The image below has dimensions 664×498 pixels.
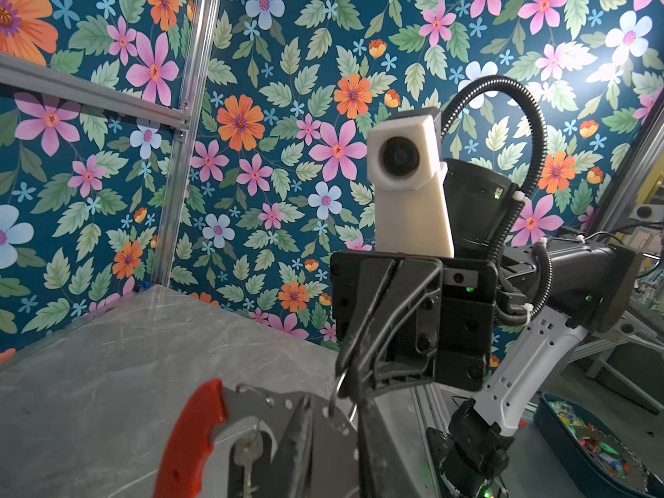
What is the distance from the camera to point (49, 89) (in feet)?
1.234

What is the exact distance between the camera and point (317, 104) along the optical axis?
664mm

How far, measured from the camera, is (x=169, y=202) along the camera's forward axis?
2.384 feet

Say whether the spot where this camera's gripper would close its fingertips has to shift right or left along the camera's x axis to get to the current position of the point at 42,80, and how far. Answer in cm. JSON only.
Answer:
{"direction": "left", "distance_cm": 37.3}

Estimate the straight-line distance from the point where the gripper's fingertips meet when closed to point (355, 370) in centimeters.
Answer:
1.8

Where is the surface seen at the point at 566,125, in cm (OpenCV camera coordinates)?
(53.3, -26.2, 62.4)

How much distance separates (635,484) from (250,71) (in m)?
1.178

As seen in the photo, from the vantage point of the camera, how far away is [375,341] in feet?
0.381

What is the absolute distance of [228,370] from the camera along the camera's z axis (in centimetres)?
56.0

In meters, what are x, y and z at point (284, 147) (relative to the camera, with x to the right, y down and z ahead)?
(-0.116, -0.233, 0.694)

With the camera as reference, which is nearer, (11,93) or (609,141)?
(11,93)

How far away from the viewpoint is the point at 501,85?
0.675 ft

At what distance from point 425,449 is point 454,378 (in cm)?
50.1

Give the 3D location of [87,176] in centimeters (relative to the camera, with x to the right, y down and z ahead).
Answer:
(-43.3, -12.0, 50.4)

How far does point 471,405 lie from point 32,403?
0.657 meters

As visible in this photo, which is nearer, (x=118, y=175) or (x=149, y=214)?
(x=118, y=175)

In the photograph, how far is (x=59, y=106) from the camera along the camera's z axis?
426 millimetres

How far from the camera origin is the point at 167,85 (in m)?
0.615

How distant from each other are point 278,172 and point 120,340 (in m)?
0.469

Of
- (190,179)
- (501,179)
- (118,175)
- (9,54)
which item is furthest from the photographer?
(190,179)

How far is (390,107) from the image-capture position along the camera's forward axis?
0.649 meters

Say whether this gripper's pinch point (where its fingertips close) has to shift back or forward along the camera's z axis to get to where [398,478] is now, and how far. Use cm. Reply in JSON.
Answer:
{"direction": "back", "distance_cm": 3.3}

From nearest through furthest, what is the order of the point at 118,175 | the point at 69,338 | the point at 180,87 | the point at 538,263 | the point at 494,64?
the point at 538,263 < the point at 69,338 < the point at 118,175 < the point at 494,64 < the point at 180,87

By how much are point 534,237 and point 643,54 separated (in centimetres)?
40.2

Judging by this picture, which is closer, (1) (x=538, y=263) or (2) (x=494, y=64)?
(1) (x=538, y=263)

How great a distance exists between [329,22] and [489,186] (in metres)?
0.604

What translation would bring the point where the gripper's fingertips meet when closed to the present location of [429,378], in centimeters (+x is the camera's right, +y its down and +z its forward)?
(5.6, 1.9, 6.7)
